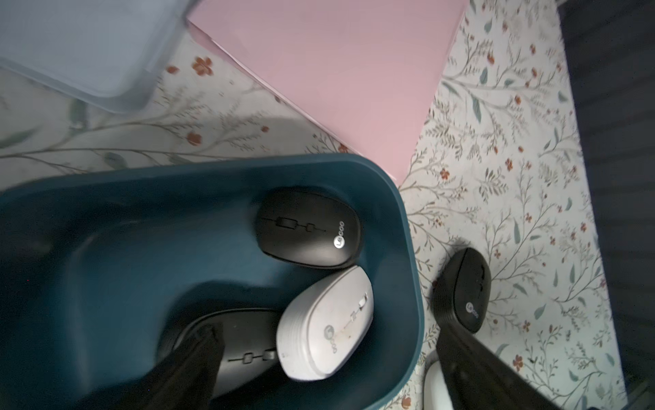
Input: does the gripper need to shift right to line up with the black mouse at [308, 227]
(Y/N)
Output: N
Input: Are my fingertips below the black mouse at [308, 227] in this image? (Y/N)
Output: Y.
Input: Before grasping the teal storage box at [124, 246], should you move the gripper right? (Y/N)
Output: N
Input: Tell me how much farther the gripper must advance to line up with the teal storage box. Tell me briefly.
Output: Something like 6.9 centimeters.
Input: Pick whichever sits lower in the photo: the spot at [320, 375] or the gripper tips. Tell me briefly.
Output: In the photo, the spot at [320, 375] appears lower than the gripper tips.
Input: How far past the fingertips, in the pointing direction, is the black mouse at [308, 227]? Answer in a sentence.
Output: I'd say 9.4 centimeters.
